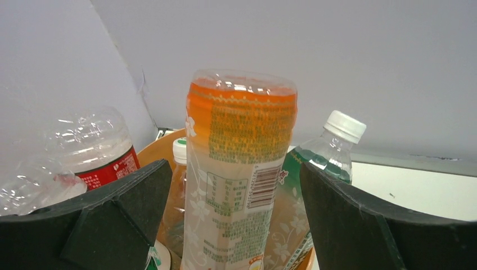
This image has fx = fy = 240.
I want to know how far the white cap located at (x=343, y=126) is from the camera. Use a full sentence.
The camera sees the white cap located at (x=343, y=126) at a depth of 18.6cm.
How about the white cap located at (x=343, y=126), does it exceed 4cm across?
No
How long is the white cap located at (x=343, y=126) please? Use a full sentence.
The estimate for the length of the white cap located at (x=343, y=126) is 2.7cm.
